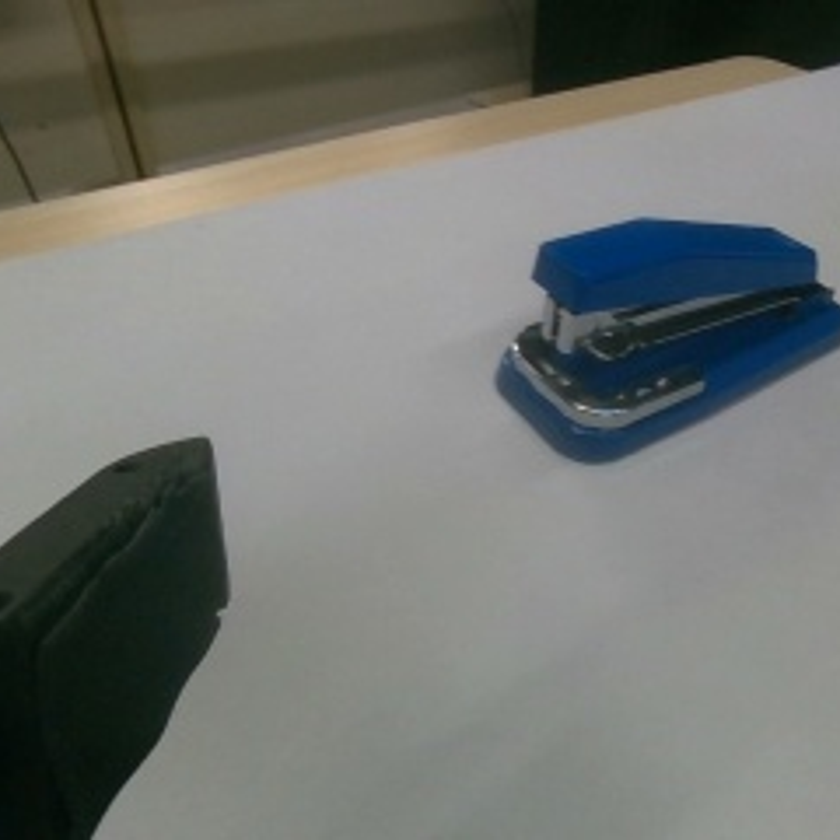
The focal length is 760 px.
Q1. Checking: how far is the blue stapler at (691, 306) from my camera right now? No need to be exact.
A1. Approx. 25 centimetres.

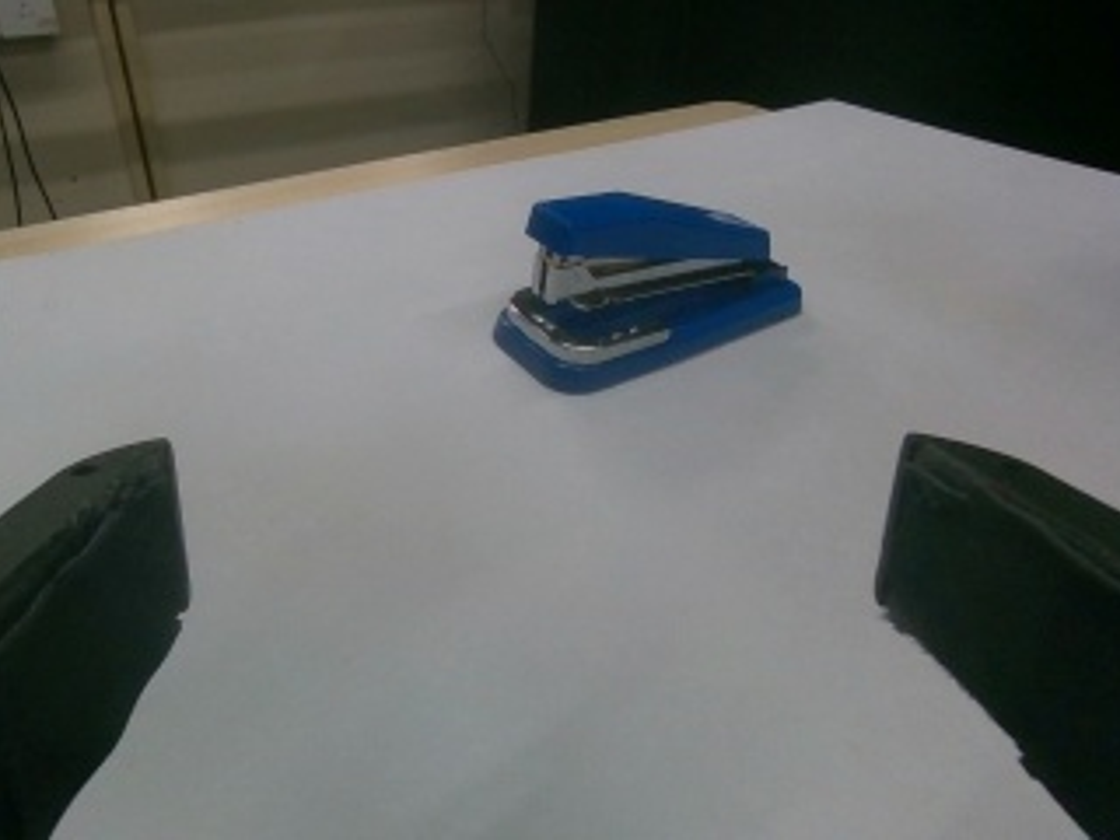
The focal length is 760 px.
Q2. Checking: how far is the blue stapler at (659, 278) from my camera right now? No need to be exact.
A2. Approx. 30 centimetres.

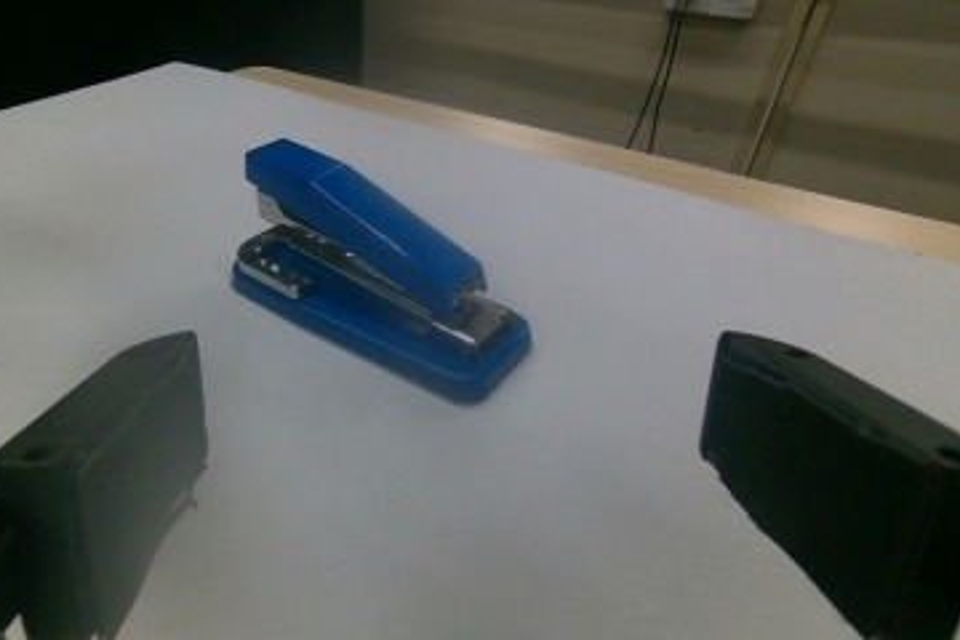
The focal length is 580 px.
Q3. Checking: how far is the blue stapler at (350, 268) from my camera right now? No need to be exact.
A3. Approx. 24 centimetres.

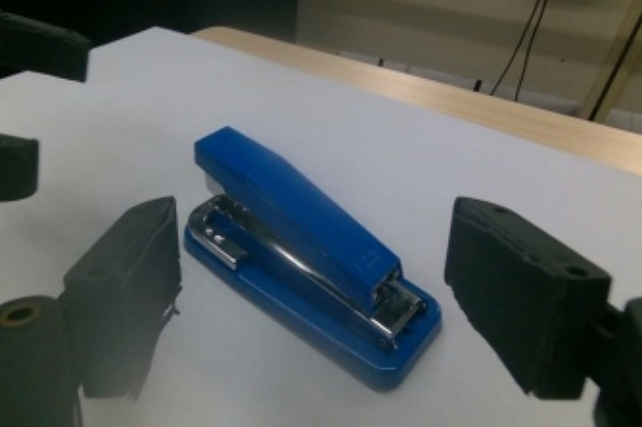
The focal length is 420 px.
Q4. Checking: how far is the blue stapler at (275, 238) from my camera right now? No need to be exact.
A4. Approx. 20 centimetres.

